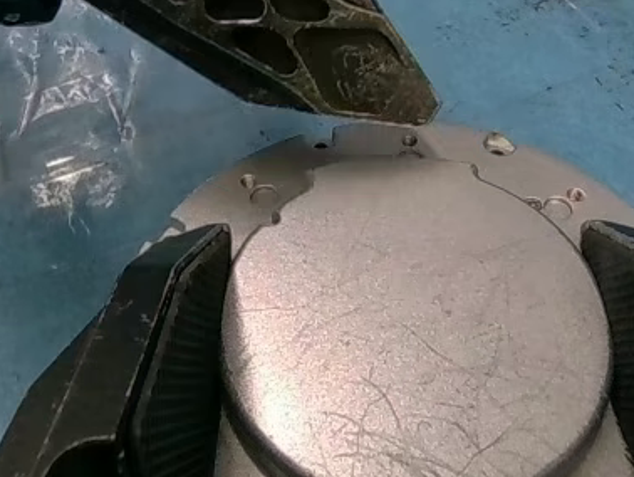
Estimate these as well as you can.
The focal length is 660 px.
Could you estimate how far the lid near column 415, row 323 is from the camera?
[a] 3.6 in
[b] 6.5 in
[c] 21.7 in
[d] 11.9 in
a
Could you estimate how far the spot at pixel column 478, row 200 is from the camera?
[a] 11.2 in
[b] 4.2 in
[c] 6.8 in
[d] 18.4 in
b
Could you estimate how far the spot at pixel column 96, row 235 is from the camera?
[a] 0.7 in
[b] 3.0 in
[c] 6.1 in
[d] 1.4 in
c
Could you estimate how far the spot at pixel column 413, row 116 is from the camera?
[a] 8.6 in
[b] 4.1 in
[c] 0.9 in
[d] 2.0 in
b
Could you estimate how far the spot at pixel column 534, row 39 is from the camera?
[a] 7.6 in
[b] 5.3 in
a
